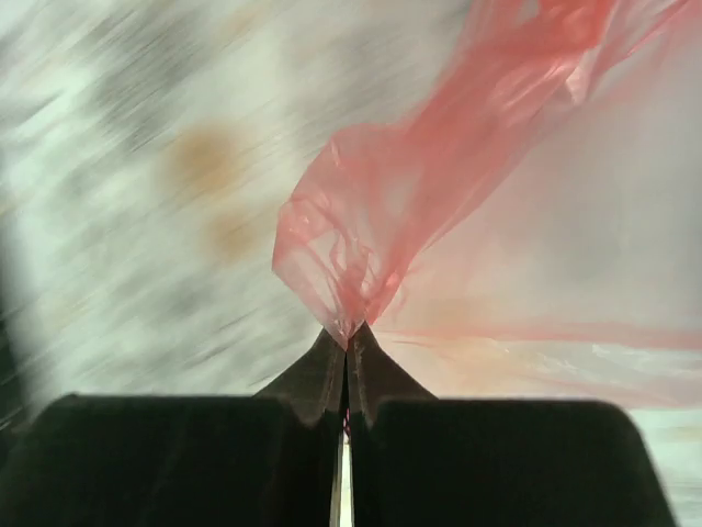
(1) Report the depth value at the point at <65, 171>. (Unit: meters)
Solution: 0.235
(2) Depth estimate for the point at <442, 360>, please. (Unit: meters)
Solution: 0.275
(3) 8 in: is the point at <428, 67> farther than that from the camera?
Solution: Yes
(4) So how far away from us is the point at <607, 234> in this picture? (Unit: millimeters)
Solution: 274
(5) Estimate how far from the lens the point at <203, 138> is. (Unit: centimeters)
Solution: 24.6
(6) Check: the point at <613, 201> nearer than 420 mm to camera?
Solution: Yes
